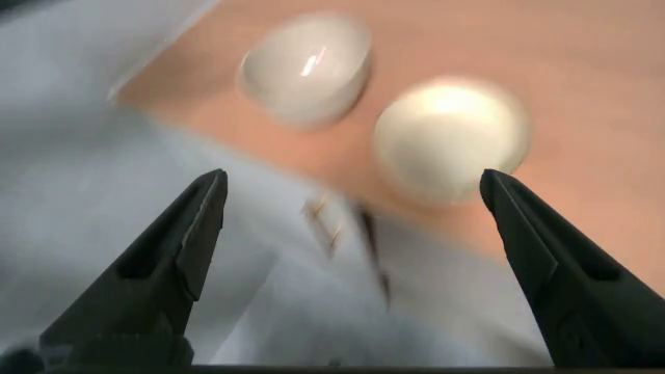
Question: For this image, determine the depth of pixel x=399, y=91. [centimeters]
Answer: roughly 43.4 cm

Question: From the camera's point of view, which is nearer: pixel x=216, y=83 or pixel x=495, y=47?
Answer: pixel x=495, y=47

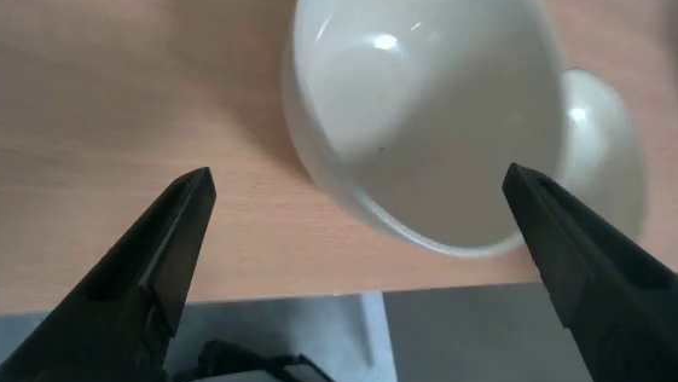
Question: For this image, determine the depth of pixel x=468, y=52. [centimeters]
Answer: roughly 20.7 cm

Question: From the camera's point of view, which is nearer: pixel x=71, y=96 or pixel x=562, y=145?
Answer: pixel x=71, y=96

